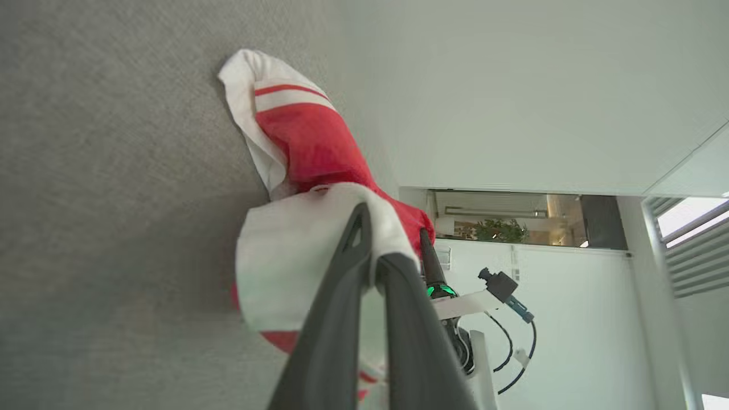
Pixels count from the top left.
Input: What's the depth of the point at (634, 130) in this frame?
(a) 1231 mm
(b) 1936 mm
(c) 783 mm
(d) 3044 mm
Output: (c) 783 mm
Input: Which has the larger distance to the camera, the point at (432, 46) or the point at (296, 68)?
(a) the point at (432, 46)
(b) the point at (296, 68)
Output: (a) the point at (432, 46)
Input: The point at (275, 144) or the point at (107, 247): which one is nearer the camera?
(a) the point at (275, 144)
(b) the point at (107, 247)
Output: (b) the point at (107, 247)
